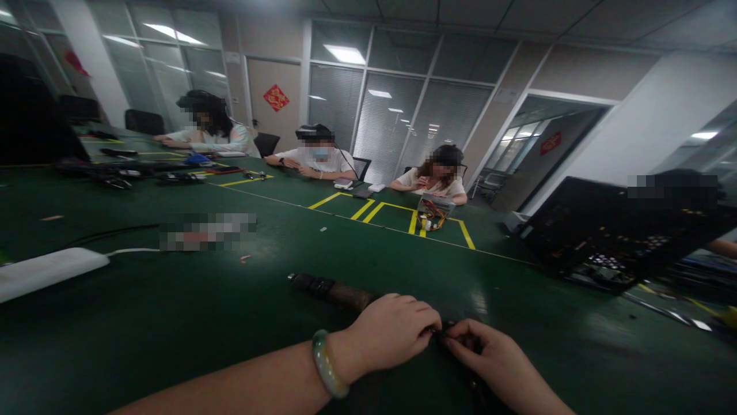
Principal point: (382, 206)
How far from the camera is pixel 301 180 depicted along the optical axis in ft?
3.391

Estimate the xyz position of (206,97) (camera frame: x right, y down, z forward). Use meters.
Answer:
(-1.207, -0.998, 1.224)

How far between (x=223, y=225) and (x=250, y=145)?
1.516 meters

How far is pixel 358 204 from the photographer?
0.803 metres

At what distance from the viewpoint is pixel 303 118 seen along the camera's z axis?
2.906 meters

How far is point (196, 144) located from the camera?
4.117 ft

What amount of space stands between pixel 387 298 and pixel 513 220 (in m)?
0.839

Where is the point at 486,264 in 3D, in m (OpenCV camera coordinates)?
(0.308, 0.228, 0.522)

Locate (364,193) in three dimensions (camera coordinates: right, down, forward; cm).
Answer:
(-9.1, -9.3, 96.7)

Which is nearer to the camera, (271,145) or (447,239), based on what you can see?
(447,239)

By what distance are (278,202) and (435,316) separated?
0.660m

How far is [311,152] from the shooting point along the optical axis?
120.1cm

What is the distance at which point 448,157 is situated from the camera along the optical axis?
1.085m

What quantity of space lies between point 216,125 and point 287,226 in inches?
68.41

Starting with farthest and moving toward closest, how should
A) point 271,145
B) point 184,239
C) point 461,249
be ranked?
point 271,145 > point 461,249 > point 184,239

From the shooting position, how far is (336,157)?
1.227 metres

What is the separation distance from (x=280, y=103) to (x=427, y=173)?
10.214 ft

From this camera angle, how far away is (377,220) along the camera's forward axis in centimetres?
67.4

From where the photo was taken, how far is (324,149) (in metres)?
1.192

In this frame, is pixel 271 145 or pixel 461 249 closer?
pixel 461 249

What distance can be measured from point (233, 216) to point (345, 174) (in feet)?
2.309

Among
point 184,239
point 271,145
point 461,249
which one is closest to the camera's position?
point 184,239
